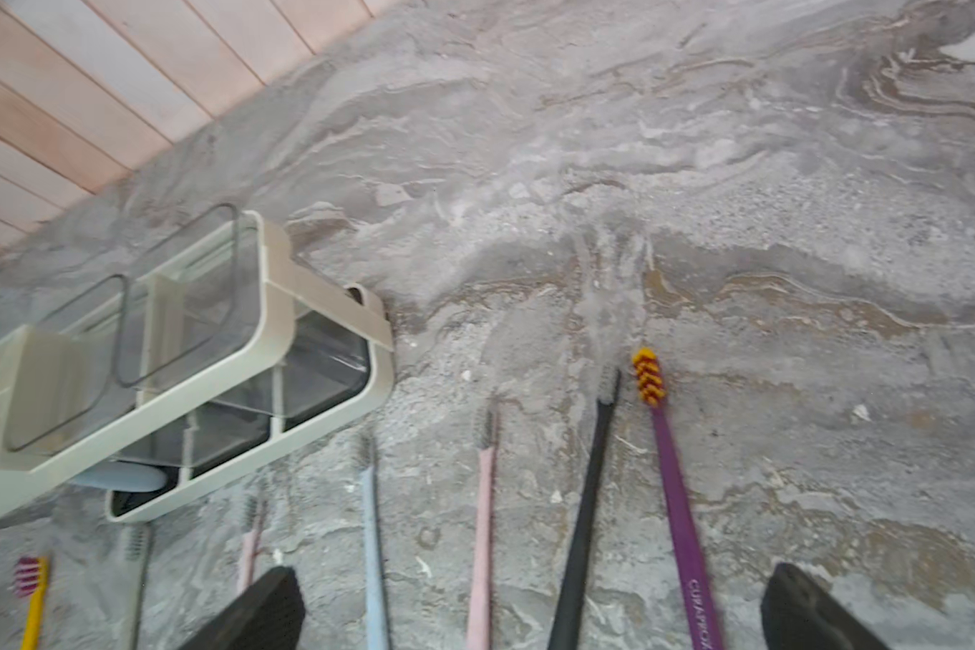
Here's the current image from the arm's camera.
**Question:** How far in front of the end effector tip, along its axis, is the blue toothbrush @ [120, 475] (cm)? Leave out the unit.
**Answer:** 16.7

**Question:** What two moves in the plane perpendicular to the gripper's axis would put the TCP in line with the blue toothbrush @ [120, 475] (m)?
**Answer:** left by 0.265; down by 0.130

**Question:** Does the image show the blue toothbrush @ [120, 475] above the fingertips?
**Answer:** yes

